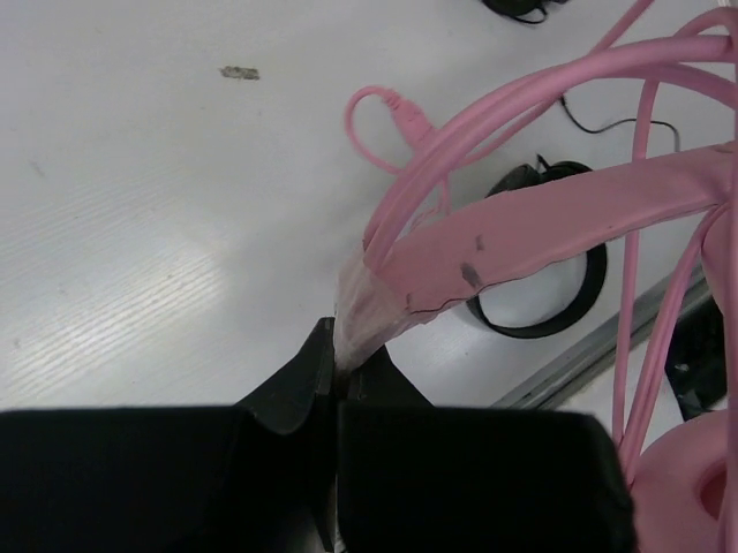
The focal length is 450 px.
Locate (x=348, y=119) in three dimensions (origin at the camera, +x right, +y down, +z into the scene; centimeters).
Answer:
(-1.8, -14.6, 40.8)

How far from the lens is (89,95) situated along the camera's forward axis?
350 mm

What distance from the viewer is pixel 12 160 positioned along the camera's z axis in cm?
33.6

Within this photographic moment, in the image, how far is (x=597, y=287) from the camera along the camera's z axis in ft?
1.515

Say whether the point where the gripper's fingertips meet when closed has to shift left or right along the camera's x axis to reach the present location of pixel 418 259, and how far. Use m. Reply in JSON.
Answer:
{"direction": "right", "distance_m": 0.017}

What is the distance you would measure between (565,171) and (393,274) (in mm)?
388

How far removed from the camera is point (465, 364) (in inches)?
17.64

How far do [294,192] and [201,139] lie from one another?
0.087 metres

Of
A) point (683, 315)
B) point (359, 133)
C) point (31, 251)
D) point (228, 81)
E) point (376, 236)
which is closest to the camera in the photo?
point (376, 236)

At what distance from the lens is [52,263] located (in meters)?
0.345

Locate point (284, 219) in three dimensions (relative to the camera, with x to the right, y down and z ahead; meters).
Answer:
(-0.074, -0.053, 0.395)

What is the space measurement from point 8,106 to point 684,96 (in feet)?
2.186

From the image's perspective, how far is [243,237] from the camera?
385 mm

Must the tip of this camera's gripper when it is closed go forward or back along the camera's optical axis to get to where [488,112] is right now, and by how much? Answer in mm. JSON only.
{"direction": "back", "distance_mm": 43}

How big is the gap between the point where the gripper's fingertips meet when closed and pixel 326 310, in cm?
26.0

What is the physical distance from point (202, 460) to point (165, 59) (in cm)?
41.4

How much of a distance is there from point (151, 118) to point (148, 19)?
3.13 inches

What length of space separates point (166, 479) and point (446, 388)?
0.432 meters

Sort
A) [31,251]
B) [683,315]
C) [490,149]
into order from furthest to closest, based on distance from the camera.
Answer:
[683,315] > [490,149] > [31,251]

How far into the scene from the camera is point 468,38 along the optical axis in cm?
44.1

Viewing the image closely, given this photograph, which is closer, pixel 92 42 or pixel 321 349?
pixel 321 349

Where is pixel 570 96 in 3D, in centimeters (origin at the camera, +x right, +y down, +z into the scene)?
(21.3, -19.5, 47.5)

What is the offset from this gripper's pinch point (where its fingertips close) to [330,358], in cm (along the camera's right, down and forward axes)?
(-0.3, 0.2, -4.3)

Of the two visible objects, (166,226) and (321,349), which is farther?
(166,226)

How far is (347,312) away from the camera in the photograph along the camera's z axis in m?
0.103

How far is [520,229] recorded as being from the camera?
0.109 metres

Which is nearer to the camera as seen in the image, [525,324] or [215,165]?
[215,165]
